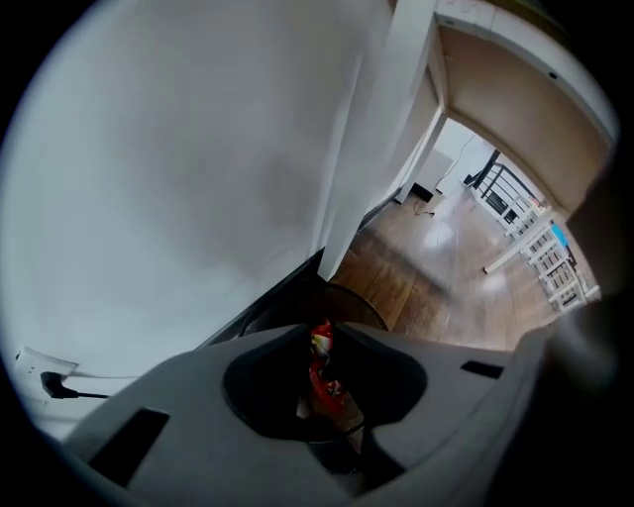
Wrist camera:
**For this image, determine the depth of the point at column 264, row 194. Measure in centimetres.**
18.7 centimetres

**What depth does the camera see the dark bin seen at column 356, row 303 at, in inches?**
20.4 inches

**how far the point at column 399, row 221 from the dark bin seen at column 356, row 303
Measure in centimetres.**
67.4 centimetres

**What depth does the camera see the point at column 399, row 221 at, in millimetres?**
906 millimetres

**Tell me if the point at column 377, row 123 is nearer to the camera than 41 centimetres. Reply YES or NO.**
YES

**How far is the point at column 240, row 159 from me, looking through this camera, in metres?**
0.129 metres

